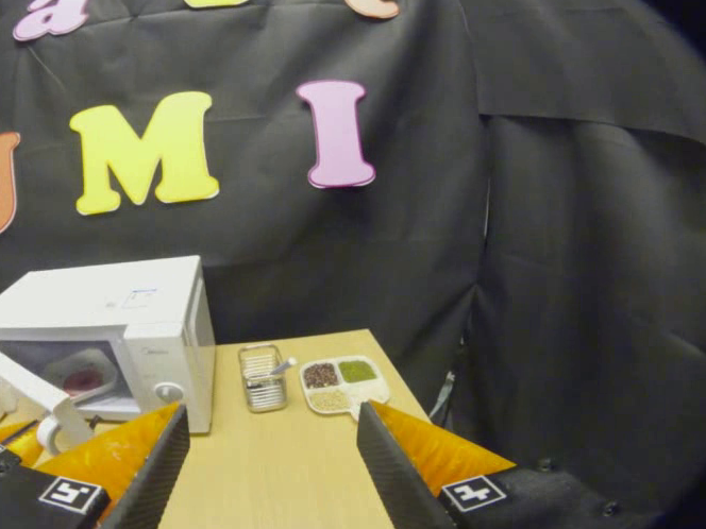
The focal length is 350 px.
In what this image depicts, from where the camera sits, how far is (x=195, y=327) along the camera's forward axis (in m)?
0.492

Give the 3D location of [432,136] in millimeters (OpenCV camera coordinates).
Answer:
(250, -414, 923)

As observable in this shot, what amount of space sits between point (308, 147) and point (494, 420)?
45.27 inches

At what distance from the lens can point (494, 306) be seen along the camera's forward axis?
1.059 meters

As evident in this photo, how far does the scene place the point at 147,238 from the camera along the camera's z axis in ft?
2.410

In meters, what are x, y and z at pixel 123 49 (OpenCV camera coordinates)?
(-0.510, -0.637, 0.551)

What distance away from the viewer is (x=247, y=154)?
0.768 meters

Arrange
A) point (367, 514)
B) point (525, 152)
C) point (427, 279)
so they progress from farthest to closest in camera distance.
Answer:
point (427, 279) > point (525, 152) > point (367, 514)

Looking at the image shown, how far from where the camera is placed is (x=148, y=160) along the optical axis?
681 millimetres

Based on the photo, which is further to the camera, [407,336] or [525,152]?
[407,336]

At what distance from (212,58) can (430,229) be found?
2.625 ft

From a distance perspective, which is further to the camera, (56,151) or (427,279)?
(427,279)

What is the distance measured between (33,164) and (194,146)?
0.433 m

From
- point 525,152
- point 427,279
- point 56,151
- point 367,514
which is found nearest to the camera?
point 367,514

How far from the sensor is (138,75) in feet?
1.960

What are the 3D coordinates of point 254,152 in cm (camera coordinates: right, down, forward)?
(-22.6, -31.4, 77.2)

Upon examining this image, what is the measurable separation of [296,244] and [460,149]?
0.595m

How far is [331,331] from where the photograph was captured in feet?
3.288

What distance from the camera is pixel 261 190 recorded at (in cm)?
80.4

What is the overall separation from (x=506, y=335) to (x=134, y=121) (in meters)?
1.248

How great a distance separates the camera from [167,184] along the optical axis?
717 mm

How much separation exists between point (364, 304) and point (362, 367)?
0.324 metres

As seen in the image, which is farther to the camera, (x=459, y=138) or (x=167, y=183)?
(x=459, y=138)
